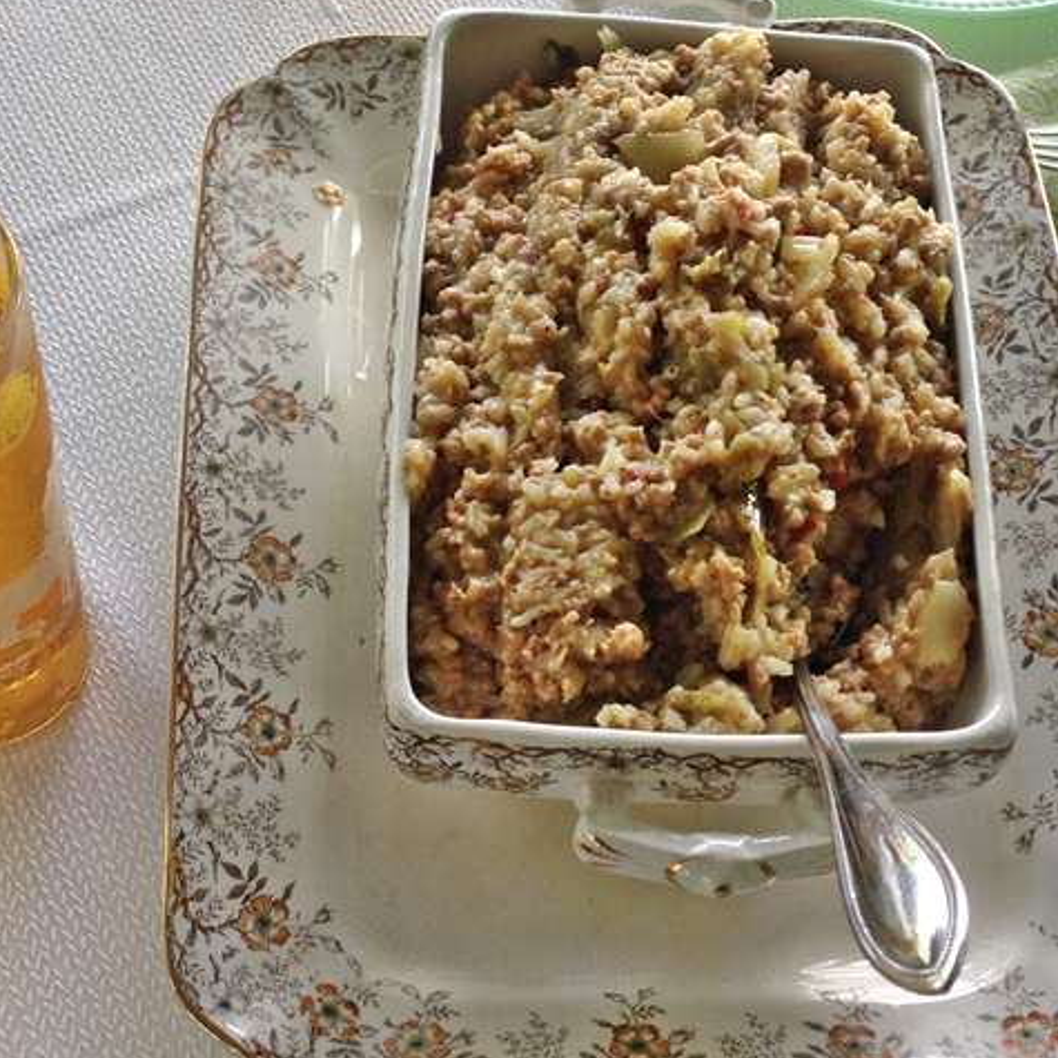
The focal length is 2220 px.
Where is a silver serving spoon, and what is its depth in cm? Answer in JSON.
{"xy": [885, 865], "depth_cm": 54.4}
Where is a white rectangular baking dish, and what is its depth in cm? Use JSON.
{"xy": [620, 751], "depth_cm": 55.9}
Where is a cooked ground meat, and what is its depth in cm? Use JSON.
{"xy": [684, 404], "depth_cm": 61.9}
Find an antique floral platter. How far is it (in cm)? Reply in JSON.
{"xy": [486, 885], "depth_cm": 61.3}
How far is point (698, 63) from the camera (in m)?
0.687
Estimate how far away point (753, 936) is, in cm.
60.4
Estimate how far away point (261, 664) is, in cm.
63.5
